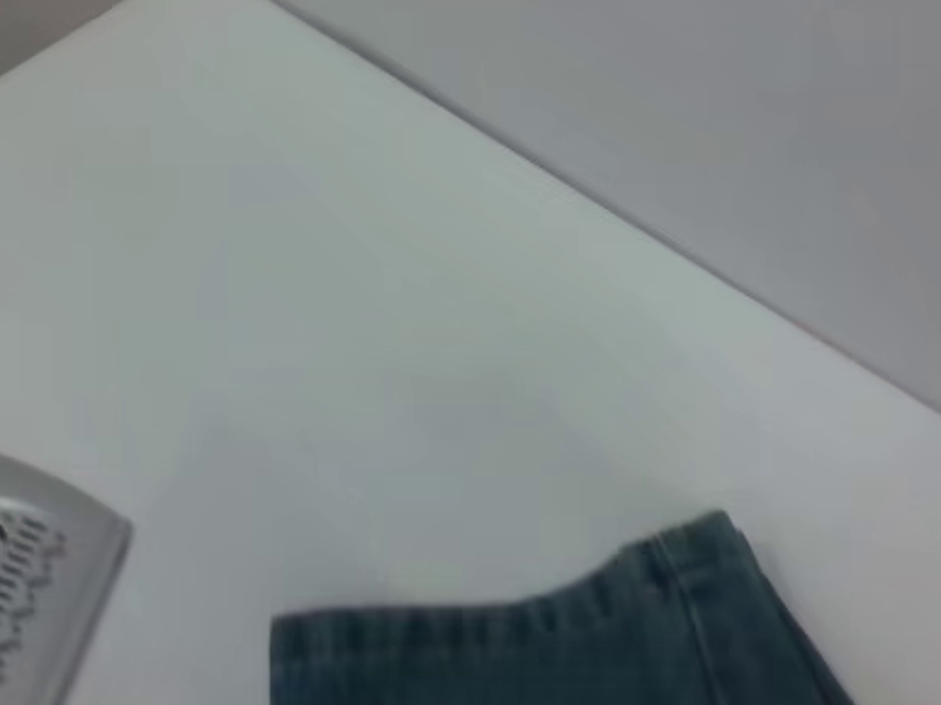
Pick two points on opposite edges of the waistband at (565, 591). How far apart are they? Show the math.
Real size ~ 17.4 cm
Edge pixels: (272, 663), (747, 548)
Size in the image = sqrt((747 - 272)**2 + (663 - 548)**2) = 489 px
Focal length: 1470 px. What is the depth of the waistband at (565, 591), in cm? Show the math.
Distance = focal length * real size / size in the image = 1470 * 17.4 / 489 = 52.3 cm
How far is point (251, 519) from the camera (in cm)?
58.3
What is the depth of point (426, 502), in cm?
56.6
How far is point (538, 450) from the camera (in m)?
0.568
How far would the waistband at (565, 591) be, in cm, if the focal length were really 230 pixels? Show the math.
Distance = focal length * real size / size in the image = 230 * 17.4 / 489 = 8.2 cm
